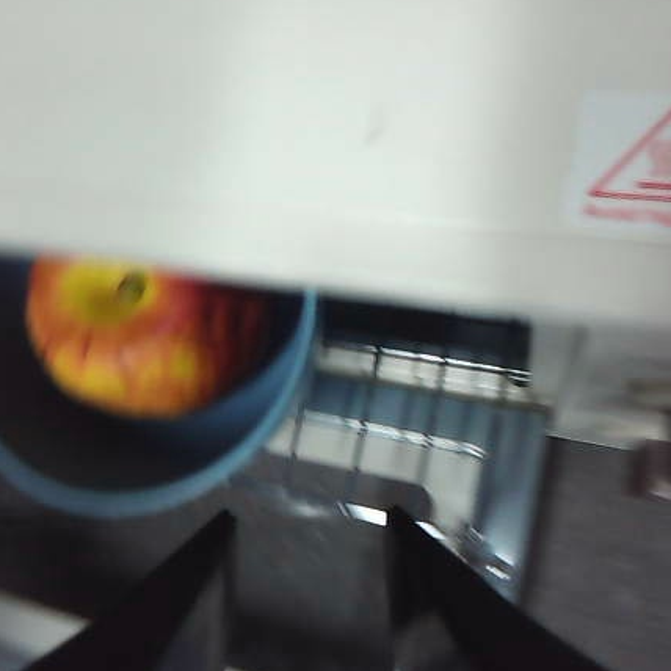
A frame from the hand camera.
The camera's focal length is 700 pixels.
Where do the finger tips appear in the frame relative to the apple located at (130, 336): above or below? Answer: The finger tips appear below the apple located at (130, 336) in the frame.
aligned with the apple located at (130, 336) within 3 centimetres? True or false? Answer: false
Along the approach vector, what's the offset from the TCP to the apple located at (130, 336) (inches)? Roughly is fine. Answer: That'd be 3 inches.
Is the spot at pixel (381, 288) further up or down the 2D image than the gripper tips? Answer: In the 2D image, the spot at pixel (381, 288) appears further up.
